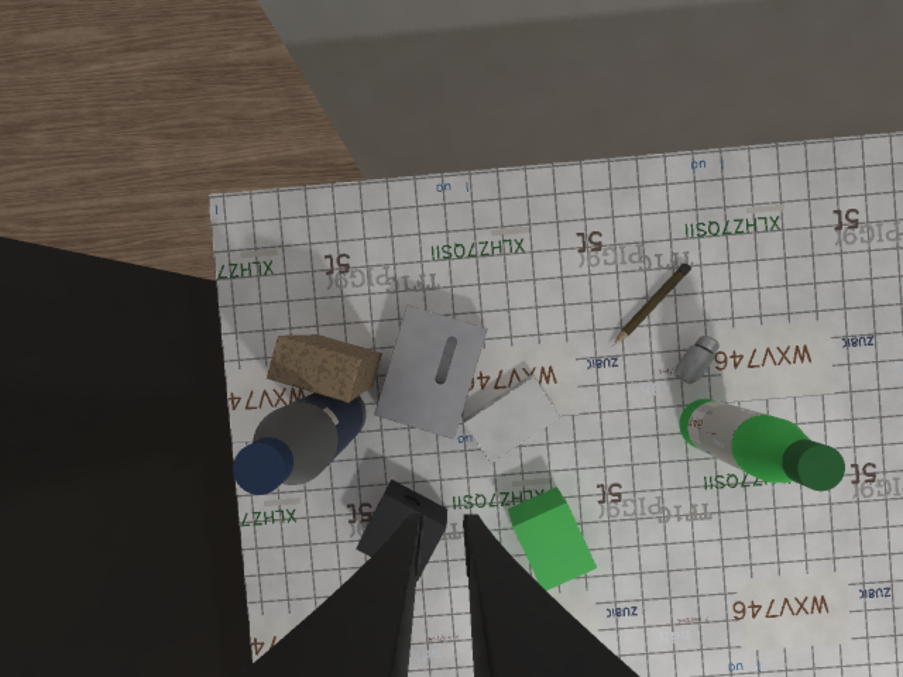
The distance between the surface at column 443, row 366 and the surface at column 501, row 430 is 0.079 m.
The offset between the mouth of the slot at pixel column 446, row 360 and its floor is 0.012 m.
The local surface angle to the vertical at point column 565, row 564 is 90 degrees.
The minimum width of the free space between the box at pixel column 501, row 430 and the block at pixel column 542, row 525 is 0.051 m.
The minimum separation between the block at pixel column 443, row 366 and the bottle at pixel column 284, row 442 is 0.013 m.
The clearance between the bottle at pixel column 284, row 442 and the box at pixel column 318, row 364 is 0.007 m.
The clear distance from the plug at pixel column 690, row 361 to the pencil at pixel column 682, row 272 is 0.047 m.
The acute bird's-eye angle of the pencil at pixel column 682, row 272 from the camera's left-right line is 47 degrees.
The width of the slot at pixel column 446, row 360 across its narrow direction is 0.009 m.
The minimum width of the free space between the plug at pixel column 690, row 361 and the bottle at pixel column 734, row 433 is 0.020 m.
